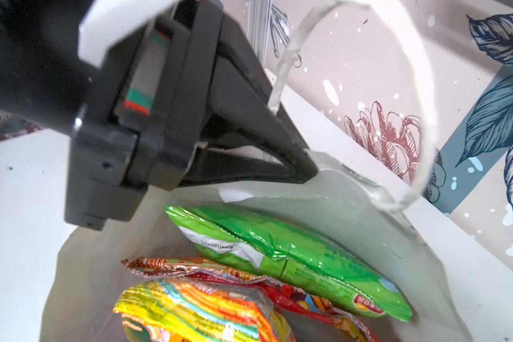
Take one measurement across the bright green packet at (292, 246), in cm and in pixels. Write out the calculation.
Physical span ≈ 3.6 cm
Opposite edges: (280, 280), (300, 228)
Apparent span = √((300 − 280)² + (280 − 228)²) = 56 px
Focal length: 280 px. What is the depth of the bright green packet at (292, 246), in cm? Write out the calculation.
Depth = focal length × physical span / apparent span = 280 × 3.6 / 56 = 18.0 cm
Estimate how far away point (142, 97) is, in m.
0.078
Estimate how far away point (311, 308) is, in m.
0.189
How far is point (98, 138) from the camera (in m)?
0.070
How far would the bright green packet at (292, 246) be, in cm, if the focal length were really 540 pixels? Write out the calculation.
Depth = focal length × physical span / apparent span = 540 × 3.6 / 56 = 34.7 cm
